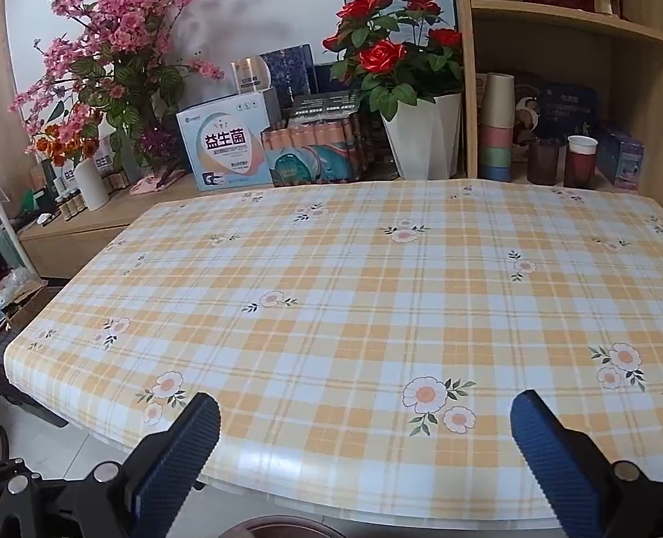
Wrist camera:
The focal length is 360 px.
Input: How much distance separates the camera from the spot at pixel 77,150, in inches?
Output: 41.3in.
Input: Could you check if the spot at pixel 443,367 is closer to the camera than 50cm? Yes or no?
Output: Yes.
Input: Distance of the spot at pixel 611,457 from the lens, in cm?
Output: 19.7cm.
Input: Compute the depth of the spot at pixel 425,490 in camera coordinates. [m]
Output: 0.229m.
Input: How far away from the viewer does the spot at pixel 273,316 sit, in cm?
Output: 42.3cm.
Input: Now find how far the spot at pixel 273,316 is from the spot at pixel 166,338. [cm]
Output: 14.6cm.
